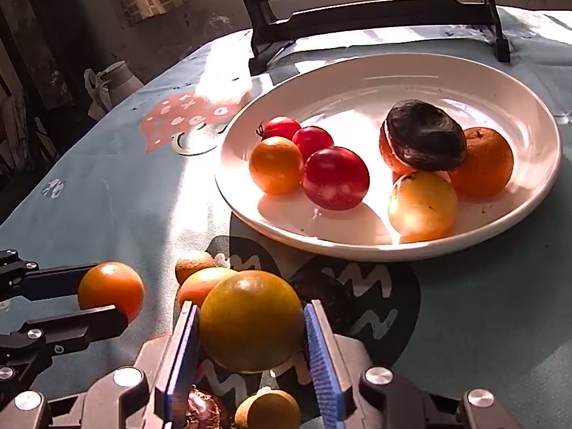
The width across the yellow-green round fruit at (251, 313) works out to 3.4cm.
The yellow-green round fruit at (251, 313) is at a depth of 10.8cm.
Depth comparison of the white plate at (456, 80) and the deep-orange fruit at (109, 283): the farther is the white plate.
